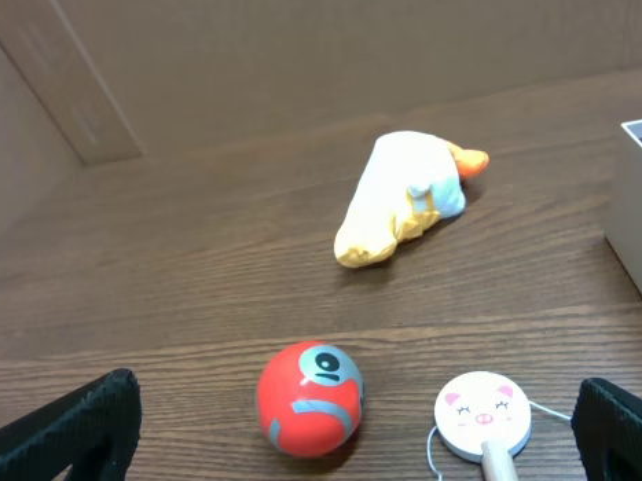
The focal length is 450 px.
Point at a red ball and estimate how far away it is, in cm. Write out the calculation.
Pixel: (311, 389)
Opposite edges: (257, 399), (362, 399)
Size in pixels = 362 - 257 = 105 px
True size: about 5.4 cm
Depth = focal length * true size / size in pixels = 450 * 5.4 / 105 = 23.1 cm
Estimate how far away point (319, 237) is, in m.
0.412
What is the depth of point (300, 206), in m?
0.461
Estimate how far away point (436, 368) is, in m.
0.276
